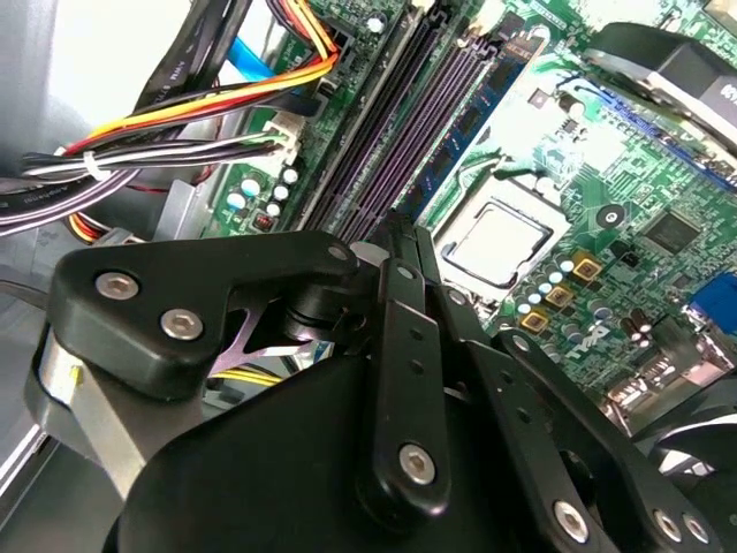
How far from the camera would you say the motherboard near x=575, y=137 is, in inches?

7.2 inches

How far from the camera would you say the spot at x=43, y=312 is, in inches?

6.4 inches

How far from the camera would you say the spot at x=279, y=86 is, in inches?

5.4 inches

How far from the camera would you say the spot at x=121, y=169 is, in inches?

5.5 inches

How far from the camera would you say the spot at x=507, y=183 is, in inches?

7.5 inches

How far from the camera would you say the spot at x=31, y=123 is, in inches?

8.0 inches

